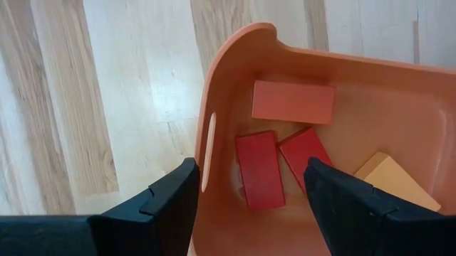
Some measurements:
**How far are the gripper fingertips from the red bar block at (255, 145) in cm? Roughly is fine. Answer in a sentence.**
The fingertips are 8 cm from the red bar block at (255, 145).

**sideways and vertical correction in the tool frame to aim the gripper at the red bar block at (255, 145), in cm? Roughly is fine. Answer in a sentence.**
Aligning the claw with the red bar block at (255, 145) in the end effector's frame takes 1 cm to the right and 2 cm down.

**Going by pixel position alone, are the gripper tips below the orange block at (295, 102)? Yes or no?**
Yes.

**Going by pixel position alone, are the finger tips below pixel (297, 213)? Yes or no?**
No.

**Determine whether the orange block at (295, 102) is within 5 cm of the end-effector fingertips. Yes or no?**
No.

